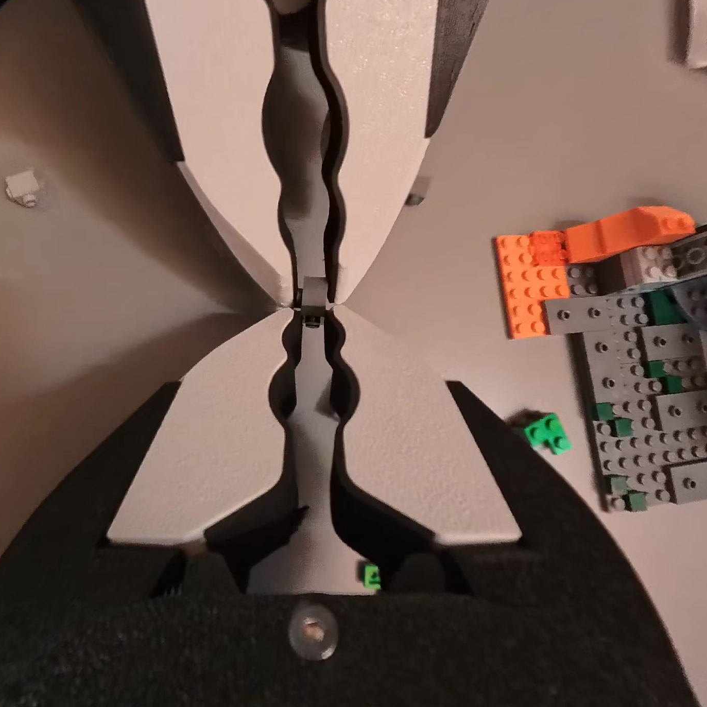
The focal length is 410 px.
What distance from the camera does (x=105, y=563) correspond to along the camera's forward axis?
5.8cm

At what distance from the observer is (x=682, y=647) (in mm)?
202

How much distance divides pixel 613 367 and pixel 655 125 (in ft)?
0.456

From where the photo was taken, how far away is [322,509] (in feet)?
0.545

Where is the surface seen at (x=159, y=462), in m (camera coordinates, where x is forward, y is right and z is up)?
(0.073, -0.036, -0.020)

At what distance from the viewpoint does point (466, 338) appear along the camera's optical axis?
192 millimetres

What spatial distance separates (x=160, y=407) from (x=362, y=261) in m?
0.072

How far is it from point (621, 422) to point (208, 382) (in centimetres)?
18.7

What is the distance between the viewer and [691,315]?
21.2 cm

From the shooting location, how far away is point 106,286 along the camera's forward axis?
0.153 meters

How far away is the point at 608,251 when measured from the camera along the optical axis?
0.193 meters

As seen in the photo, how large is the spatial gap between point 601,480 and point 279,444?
0.177 metres

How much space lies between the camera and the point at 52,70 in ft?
0.508

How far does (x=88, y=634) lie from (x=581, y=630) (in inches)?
2.41

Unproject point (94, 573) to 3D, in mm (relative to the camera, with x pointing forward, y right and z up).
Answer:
(56, -37, -31)

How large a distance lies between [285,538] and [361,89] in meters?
0.102

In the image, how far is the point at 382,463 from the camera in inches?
3.04

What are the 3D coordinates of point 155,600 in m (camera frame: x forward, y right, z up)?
(0.051, -0.026, -0.031)
